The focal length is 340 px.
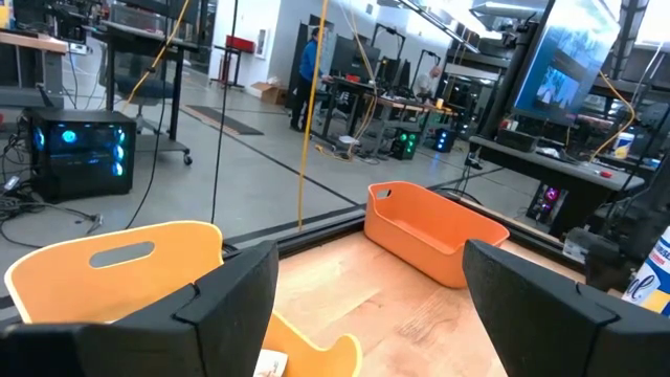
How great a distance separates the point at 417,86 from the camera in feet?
13.54

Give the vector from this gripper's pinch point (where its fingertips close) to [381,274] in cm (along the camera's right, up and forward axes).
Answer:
(4.7, -8.9, 33.5)

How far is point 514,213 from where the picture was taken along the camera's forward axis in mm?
2827

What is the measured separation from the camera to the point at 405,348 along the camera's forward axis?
13.03 inches

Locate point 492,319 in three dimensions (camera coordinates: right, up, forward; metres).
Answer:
(0.041, -0.034, 0.089)

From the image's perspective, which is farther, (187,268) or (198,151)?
(198,151)

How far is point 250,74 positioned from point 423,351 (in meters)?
5.15

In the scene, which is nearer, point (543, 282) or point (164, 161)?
point (543, 282)

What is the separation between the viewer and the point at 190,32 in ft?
6.87

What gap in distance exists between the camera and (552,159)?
40.98 inches

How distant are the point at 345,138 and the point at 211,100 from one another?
188.4 cm

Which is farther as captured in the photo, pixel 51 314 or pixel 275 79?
pixel 275 79

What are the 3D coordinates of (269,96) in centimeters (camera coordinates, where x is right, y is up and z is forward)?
(-99.7, 139.3, 493.9)

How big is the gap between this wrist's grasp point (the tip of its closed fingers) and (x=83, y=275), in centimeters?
23.8

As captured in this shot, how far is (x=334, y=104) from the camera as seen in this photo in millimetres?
3796

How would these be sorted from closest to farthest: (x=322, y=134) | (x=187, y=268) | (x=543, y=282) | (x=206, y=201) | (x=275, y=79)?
1. (x=543, y=282)
2. (x=187, y=268)
3. (x=206, y=201)
4. (x=322, y=134)
5. (x=275, y=79)

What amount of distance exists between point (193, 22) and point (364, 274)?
2.12 meters

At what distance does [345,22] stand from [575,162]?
12.502 ft

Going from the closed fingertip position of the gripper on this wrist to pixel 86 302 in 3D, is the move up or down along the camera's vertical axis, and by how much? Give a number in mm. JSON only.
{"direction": "down", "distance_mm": 62}

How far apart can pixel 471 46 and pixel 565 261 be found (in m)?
3.41

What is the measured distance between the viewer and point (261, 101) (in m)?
5.10

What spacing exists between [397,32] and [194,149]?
2773 mm

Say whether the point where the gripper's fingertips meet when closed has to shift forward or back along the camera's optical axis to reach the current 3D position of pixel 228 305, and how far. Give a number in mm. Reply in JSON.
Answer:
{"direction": "back", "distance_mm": 39}

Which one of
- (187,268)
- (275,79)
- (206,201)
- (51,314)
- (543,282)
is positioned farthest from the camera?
(275,79)

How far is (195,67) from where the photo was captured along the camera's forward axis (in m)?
4.90

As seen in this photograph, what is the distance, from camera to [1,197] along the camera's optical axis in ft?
4.88

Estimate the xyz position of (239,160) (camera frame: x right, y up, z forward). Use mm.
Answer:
(-814, 261, 2795)
